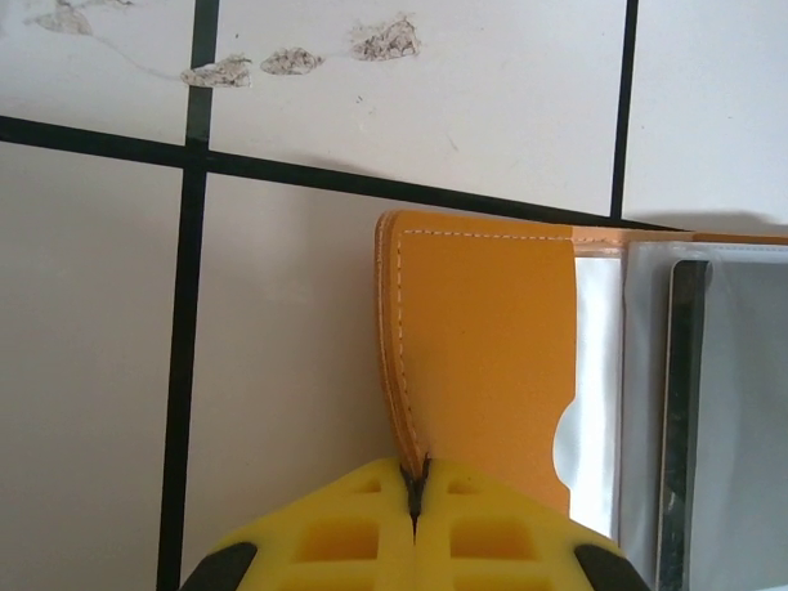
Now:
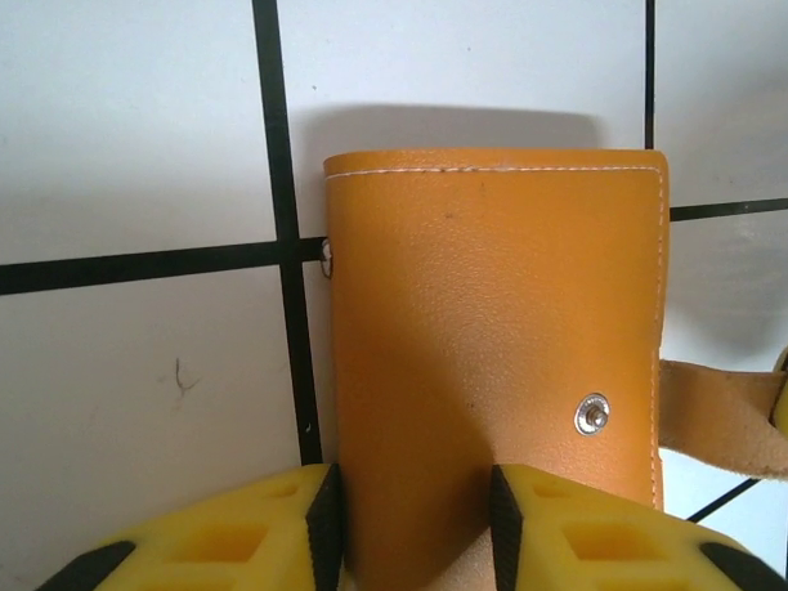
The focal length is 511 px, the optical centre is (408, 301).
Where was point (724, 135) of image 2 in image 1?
out of view
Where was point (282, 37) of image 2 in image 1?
[632, 95]
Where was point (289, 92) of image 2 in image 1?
[630, 127]
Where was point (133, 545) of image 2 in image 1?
on the gripper
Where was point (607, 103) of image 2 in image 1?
out of view
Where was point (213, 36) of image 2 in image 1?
[600, 89]
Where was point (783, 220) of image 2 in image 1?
out of view
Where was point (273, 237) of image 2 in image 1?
[608, 214]
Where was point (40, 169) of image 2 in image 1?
[514, 147]
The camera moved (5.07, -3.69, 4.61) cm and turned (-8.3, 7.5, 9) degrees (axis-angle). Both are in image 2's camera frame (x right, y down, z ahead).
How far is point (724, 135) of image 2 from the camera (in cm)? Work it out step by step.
In image 1: out of view, so can't triangulate
Estimated depth ~ 15.1 cm
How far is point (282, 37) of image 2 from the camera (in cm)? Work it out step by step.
In image 1: (632, 95)
Lens distortion: small
Corrected for the turn = (632, 95) rotated by (8.3, -7.5, -9) degrees = (529, -14)
Parallax in x = 529 - 282 = 247 px
Pixels from centre = 529 - 408 = 121 px
Depth = (focal length * move right - pixels from centre * move ahead) / parallax = (511 * 5.07 - 121 * 4.61) / 247 = (2590.77 - 557.81) / 247 = 2032.96 / 247 = 8.2 cm
